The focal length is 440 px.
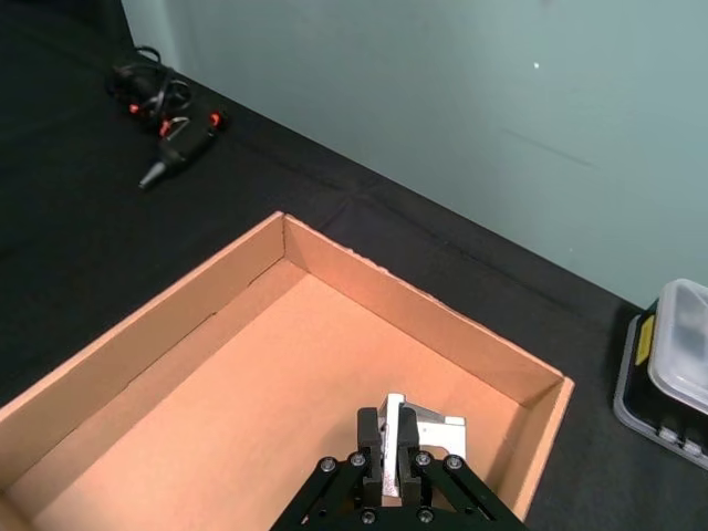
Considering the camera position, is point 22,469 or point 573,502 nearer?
point 22,469

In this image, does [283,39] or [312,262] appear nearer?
[312,262]

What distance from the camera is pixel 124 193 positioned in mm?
344

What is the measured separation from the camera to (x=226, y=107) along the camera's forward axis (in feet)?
1.41

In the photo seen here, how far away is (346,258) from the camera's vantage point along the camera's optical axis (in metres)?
0.27

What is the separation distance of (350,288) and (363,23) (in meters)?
0.50

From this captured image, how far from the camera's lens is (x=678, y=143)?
1.560 ft

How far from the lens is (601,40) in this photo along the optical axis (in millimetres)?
467

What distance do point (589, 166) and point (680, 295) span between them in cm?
33.2

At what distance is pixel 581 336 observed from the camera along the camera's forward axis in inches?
11.75

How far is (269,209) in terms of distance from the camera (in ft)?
1.15

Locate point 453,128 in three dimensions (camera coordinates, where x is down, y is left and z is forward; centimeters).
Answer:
(-20.1, -14.6, 63.4)

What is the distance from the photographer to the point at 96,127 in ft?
1.31

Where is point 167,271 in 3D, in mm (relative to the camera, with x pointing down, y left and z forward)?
(4, 126, 296)

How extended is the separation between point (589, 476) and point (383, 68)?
58.8cm

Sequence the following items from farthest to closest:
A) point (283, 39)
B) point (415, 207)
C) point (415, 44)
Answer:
point (283, 39)
point (415, 44)
point (415, 207)

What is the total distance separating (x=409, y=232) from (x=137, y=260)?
0.661ft
